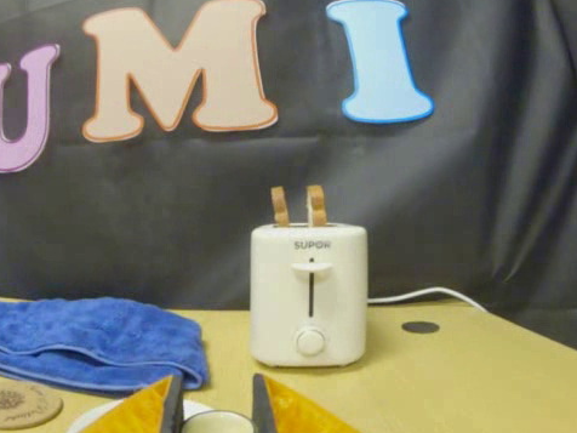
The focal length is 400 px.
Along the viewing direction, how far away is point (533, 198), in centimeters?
It's 75.2 cm away.
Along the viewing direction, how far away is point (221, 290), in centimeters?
It's 78.0 cm away.
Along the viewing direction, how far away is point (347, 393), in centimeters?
It's 36.6 cm away.
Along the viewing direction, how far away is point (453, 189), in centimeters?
It's 74.9 cm away.
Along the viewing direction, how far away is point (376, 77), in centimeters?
It's 75.7 cm away.
